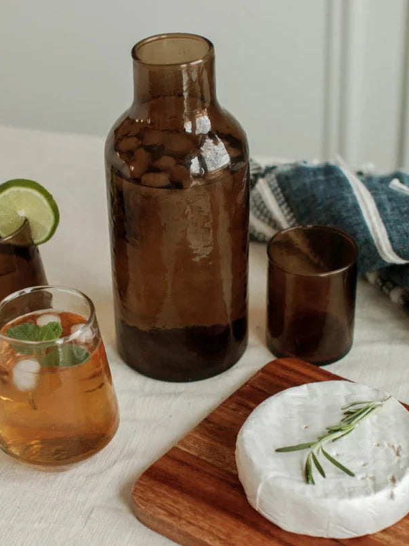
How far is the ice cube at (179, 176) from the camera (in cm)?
79.4
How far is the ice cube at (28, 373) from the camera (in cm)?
73.8
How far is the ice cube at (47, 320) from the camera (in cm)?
79.2
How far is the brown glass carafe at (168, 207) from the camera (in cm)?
82.2
